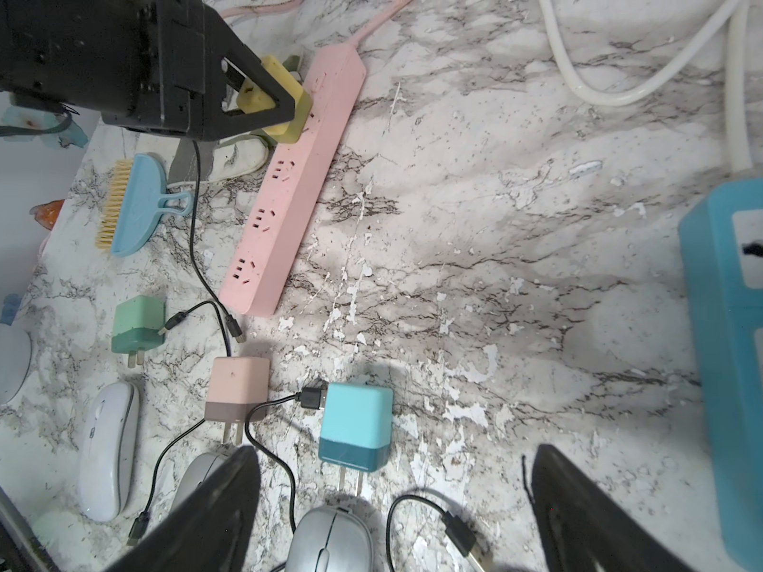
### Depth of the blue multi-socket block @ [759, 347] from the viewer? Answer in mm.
It's 136 mm away.

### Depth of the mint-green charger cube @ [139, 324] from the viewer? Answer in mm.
It's 302 mm away.

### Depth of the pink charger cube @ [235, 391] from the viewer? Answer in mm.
It's 237 mm away.

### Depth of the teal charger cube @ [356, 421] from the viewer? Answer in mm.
It's 196 mm away.

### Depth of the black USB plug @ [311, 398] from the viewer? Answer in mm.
It's 230 mm away.

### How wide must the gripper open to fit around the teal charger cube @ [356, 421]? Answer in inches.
Just about 1.7 in.

